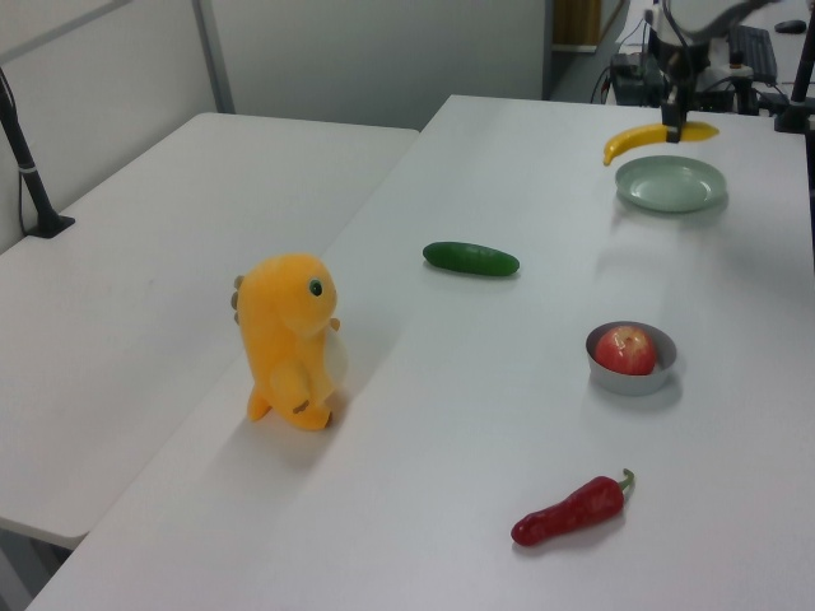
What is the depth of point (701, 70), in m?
1.24
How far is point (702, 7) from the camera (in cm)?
104.0
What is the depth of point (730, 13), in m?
1.03
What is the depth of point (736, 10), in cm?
101.9
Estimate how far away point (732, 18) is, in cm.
103.4
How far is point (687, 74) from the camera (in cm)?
123.6
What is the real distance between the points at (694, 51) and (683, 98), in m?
0.08
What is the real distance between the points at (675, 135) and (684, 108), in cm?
5.1
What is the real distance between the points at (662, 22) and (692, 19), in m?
0.15
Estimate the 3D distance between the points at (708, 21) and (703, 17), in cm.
0.9
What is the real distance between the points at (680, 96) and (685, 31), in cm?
19.5
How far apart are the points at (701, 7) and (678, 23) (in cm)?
4.4
